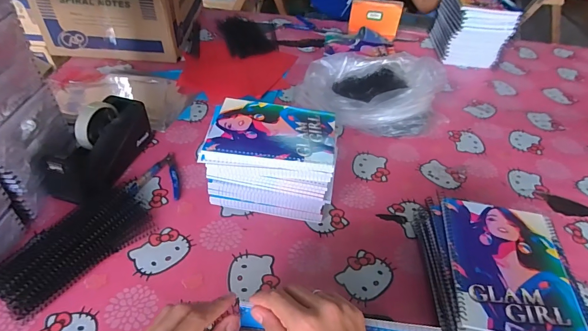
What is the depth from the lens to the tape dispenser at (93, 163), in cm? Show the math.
Edge pixels: (51, 195), (144, 104)
Actual size across the line of sight ~ 23.1 cm
Apparent size = sqrt((144 - 51)**2 + (195 - 104)**2) = 130 px
Focal length ~ 350 px
Depth = focal length * actual size / apparent size = 350 * 23.1 / 130 = 62.2 cm
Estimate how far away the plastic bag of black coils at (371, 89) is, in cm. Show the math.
Edge pixels: (297, 86), (433, 113)
Actual size across the line of sight ~ 32.3 cm
Apparent size = sqrt((433 - 297)**2 + (113 - 86)**2) = 139 px
Depth = focal length * actual size / apparent size = 350 * 32.3 / 139 = 81.3 cm
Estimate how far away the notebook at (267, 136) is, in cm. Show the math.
Edge pixels: (207, 130), (335, 141)
Actual size across the line of sight ~ 21.0 cm
Apparent size = sqrt((335 - 207)**2 + (141 - 130)**2) = 128 px
Depth = focal length * actual size / apparent size = 350 * 21.0 / 128 = 57.4 cm
